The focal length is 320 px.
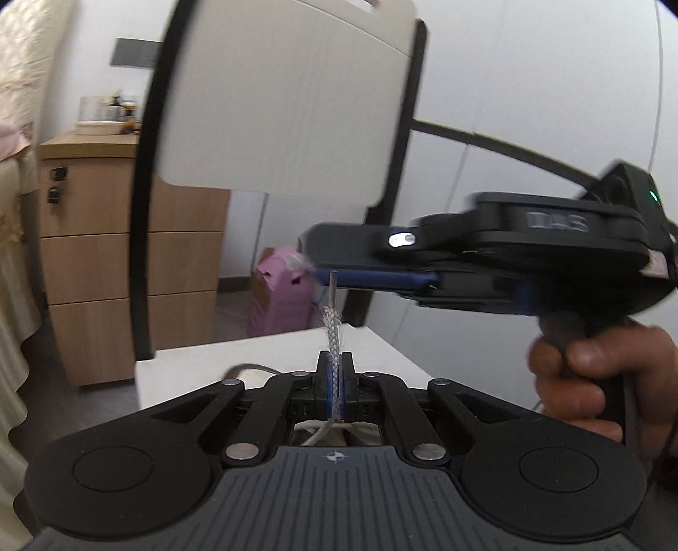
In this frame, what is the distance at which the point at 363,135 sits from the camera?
0.38 m

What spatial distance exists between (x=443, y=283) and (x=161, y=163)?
0.866 feet

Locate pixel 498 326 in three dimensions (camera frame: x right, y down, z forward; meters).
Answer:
(0.310, 0.080, 0.542)

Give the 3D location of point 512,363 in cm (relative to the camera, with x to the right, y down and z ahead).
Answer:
(33.6, 15.1, 52.0)

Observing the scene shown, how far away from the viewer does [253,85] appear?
0.27 metres

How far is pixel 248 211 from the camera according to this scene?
1.16 meters

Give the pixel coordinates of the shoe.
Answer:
[337, 429]

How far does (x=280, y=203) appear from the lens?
3.574 feet

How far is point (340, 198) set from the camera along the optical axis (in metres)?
0.40

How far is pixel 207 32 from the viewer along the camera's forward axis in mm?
218

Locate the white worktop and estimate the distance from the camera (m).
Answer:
(271, 352), 0.381 m

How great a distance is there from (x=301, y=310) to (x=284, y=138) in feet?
2.12

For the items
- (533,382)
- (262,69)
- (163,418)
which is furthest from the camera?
(533,382)

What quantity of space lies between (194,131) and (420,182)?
513 millimetres

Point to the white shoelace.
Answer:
(334, 339)

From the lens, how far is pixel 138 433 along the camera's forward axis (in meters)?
0.06

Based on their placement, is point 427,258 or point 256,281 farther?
point 256,281

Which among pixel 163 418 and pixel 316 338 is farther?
pixel 316 338

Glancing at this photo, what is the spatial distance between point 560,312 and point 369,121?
0.34 m

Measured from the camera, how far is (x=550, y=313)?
0.14m
